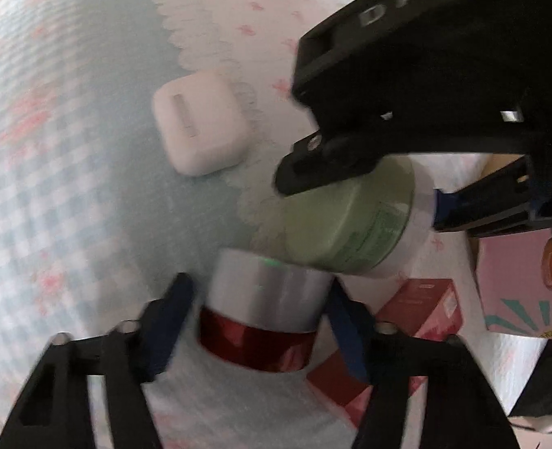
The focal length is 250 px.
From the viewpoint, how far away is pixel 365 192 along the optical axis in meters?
0.076

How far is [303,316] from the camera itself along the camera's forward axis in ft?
0.275

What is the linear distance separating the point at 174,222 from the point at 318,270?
0.057m

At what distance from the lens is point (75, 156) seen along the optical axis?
0.082m

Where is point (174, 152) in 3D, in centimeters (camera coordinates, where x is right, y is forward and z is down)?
(-4.0, 9.1, -2.9)

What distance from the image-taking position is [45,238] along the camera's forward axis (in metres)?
0.072

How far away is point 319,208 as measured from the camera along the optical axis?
8.9cm

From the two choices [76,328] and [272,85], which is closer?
[76,328]

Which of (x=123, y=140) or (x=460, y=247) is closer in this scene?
(x=123, y=140)

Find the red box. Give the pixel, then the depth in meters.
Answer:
(416, 316), 0.106 meters

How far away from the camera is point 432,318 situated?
0.100 metres

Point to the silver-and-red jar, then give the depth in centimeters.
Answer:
(258, 316), 8.0 centimeters

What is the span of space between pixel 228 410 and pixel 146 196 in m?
0.098

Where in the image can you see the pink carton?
[510,283]

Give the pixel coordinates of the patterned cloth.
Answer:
(33, 209)

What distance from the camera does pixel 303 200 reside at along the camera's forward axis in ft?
0.325

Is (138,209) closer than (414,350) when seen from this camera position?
No

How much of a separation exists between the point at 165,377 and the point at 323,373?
0.071 metres

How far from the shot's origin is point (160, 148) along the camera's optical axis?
0.095 meters

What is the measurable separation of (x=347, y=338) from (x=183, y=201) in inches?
3.17

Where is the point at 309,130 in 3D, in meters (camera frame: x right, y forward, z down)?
(0.018, 0.122, -0.048)
